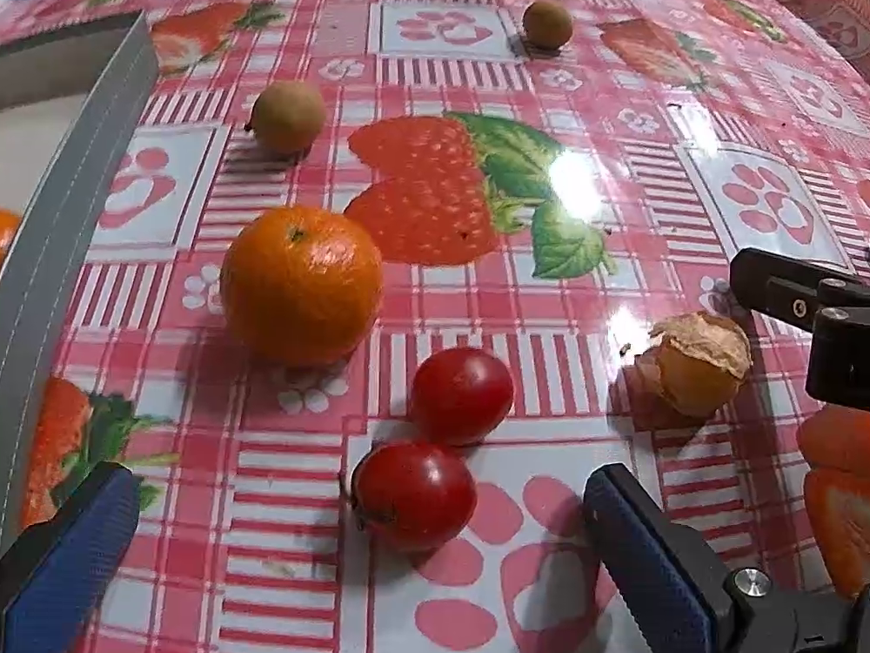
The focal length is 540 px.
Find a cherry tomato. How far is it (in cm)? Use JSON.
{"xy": [414, 493], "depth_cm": 9.6}
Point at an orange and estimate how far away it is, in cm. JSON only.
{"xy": [303, 272], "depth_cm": 11.4}
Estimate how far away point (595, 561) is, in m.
0.103
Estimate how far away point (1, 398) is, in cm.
10.6
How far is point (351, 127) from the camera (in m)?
0.192
